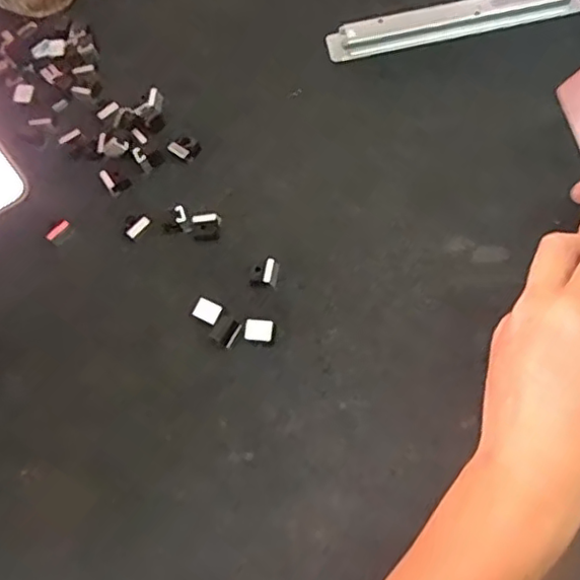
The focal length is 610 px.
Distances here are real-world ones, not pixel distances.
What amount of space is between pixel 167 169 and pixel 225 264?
90mm

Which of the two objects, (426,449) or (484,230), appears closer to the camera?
(426,449)

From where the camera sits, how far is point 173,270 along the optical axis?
430 mm

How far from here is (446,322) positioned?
0.389 meters

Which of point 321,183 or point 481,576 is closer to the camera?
point 481,576

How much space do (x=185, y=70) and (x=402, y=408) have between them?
310 mm

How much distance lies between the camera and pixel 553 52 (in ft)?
1.448

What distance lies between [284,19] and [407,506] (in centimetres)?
38.4

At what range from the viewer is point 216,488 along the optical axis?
386 millimetres

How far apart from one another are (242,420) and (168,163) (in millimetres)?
194

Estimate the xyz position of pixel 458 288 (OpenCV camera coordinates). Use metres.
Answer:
(0.111, -0.001, 0.396)

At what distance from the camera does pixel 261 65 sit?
0.490m

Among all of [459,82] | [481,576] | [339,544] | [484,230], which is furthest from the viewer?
[459,82]

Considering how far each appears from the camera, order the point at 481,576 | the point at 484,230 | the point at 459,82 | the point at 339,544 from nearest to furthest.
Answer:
the point at 481,576 < the point at 339,544 < the point at 484,230 < the point at 459,82

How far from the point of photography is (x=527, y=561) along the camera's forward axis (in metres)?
0.273

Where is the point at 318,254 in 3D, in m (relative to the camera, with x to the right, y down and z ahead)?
(0.020, -0.025, 0.419)

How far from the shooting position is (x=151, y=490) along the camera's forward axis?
39.2 cm

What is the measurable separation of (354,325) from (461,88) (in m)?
0.208

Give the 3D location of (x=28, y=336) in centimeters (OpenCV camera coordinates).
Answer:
(-16.4, 2.7, 42.1)

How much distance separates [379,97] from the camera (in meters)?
0.456

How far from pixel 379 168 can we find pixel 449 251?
8.2cm

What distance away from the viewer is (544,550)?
0.272m

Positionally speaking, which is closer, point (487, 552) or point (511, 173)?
point (487, 552)
